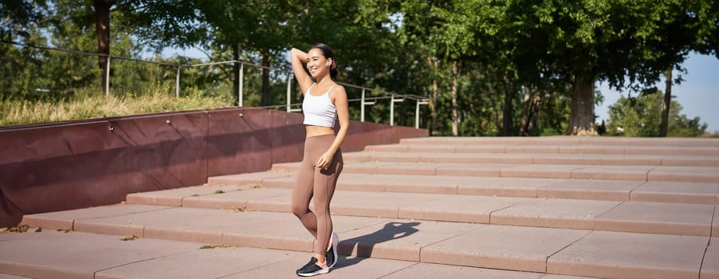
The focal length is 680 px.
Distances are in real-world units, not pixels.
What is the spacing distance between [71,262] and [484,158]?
8.70 m

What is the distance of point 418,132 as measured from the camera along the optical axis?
1964 cm

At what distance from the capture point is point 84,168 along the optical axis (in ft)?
32.1

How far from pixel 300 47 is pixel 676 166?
59.2ft

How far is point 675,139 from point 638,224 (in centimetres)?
962

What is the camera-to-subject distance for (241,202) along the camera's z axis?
9.44 meters

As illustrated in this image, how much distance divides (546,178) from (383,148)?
5.88 meters

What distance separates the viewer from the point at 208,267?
599 centimetres

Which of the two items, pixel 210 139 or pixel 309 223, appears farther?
pixel 210 139

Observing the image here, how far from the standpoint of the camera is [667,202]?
8.44 meters

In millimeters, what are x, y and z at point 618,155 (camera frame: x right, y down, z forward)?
(5018, 316, 13125)

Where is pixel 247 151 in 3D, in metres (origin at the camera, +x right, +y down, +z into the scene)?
(-2.16, 0.22, 13.08)

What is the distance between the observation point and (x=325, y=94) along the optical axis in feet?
17.6

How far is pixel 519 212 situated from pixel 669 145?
8278 mm

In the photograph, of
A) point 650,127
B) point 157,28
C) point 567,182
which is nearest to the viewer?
point 567,182

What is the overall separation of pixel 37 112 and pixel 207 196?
295 cm

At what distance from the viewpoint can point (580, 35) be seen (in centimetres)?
1991

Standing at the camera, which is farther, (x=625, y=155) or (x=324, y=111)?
(x=625, y=155)

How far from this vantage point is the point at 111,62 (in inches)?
503

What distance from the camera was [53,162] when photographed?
9.30m

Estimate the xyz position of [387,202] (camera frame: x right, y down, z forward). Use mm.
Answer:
(377, 833, 9039)

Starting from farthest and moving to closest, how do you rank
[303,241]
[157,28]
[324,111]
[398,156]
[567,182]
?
[157,28] → [398,156] → [567,182] → [303,241] → [324,111]

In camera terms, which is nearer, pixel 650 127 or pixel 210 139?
pixel 210 139
